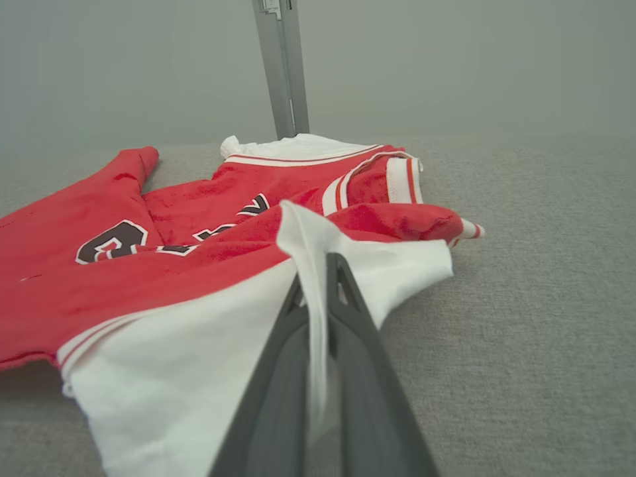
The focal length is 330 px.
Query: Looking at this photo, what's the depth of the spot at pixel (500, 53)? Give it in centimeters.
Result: 56.4 centimeters, roughly.
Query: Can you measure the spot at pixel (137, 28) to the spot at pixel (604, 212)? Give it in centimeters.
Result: Roughly 74.9 centimeters in a straight line.
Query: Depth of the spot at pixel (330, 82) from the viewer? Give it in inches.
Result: Maybe 24.8 inches.
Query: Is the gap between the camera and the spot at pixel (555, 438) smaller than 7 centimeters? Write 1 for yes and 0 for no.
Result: 0
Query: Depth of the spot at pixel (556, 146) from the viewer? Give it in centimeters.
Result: 33.4 centimeters, roughly.
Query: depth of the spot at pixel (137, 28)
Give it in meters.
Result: Approximately 0.588 meters.
